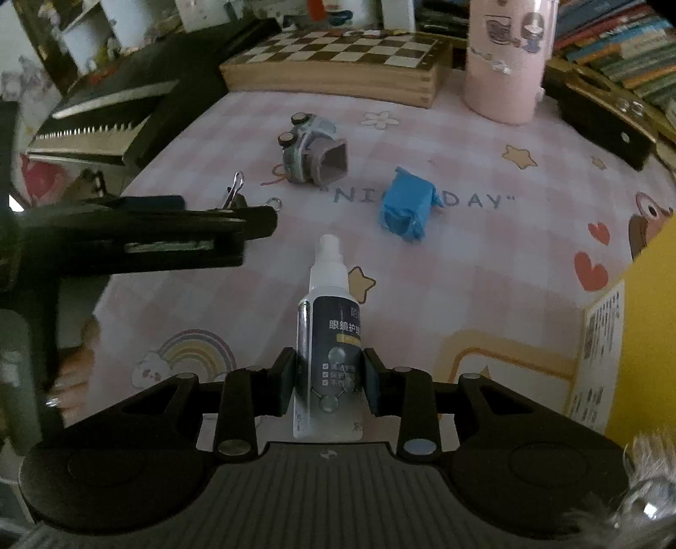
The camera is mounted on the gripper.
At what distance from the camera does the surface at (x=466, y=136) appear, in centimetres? Approximately 25.4 centimetres.
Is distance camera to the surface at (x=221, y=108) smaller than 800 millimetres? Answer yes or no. Yes.
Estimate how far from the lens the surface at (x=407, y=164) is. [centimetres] Approximately 24.3 centimetres.
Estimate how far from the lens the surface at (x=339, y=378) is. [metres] Approximately 0.118 metres.
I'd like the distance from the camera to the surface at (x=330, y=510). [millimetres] Approximately 40 millimetres.
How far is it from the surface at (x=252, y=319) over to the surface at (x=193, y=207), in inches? Approximately 5.2 inches.
